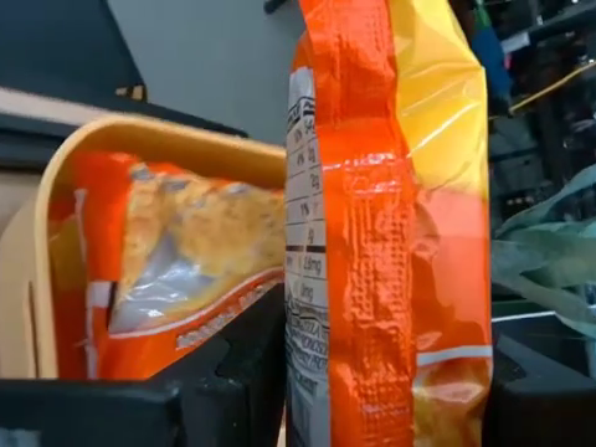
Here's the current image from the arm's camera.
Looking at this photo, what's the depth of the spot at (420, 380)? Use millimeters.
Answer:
Approximately 63 millimeters.
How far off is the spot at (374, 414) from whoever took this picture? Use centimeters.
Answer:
The spot at (374, 414) sits about 6.3 centimeters away.
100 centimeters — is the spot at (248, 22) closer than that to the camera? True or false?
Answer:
False.
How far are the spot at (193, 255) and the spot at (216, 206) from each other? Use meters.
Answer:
About 0.022 meters.
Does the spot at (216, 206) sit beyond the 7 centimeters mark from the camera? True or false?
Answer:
True.
